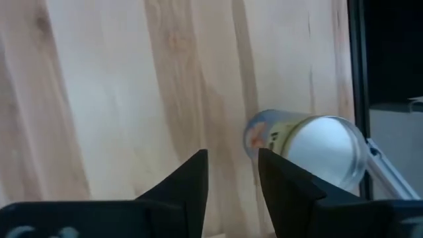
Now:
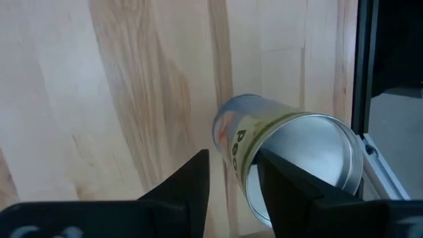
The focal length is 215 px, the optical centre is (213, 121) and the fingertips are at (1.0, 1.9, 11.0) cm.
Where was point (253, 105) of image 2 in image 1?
[279, 115]
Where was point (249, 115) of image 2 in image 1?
[279, 121]
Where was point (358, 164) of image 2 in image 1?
[363, 160]
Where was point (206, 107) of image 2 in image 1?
[237, 122]
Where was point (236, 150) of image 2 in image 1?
[273, 148]
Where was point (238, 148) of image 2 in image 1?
[275, 146]
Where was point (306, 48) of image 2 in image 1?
[313, 71]
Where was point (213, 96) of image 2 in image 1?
[243, 112]
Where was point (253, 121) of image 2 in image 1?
[283, 124]
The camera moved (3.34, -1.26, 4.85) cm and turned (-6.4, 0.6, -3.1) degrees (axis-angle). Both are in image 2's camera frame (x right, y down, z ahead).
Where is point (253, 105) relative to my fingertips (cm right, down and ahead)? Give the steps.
In image 1: (279, 115)
Lens distortion: small
Without the rotation = (279, 115) rotated by (6.4, -0.6, 3.1) degrees = (278, 94)
Parallax in x = 278 - 253 = 25 px
Pixels from centre = 278 - 213 = 65 px
Depth = (focal length * move right - pixels from centre * move ahead) / parallax = (215 * 3.34 - 65 * 4.85) / 25 = (718.1 - 315.25) / 25 = 402.85 / 25 = 16.1 cm
Right of the camera = (x - centre x) * depth / focal length = (253 - 213) * 16.1 / 215 = 3.0 cm
Down from the camera = (y - centre y) * depth / focal length = (105 - 121) * 16.1 / 215 = -1.2 cm
Offset = (right, down, depth) - fingertips = (3.0, -1.2, 16.1) - (1.0, 1.9, 11.0) = (2.0, -3.1, 5.1) cm
If I closed now, would that point be between the fingertips? no
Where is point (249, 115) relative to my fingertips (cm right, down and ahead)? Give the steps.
In image 1: (279, 121)
Lens distortion: small
Without the rotation = (279, 121) rotated by (6.4, -0.6, 3.1) degrees = (277, 100)
Parallax in x = 277 - 249 = 28 px
Pixels from centre = 277 - 213 = 64 px
Depth = (focal length * move right - pixels from centre * move ahead) / parallax = (215 * 3.34 - 64 * 4.85) / 28 = (718.1 - 310.4) / 28 = 407.7 / 28 = 14.6 cm
Right of the camera = (x - centre x) * depth / focal length = (249 - 213) * 14.6 / 215 = 2.4 cm
Down from the camera = (y - centre y) * depth / focal length = (115 - 121) * 14.6 / 215 = -0.4 cm
Offset = (right, down, depth) - fingertips = (2.4, -0.4, 14.6) - (1.0, 1.9, 11.0) = (1.4, -2.3, 3.6) cm
If I closed now, would that point be between the fingertips? no
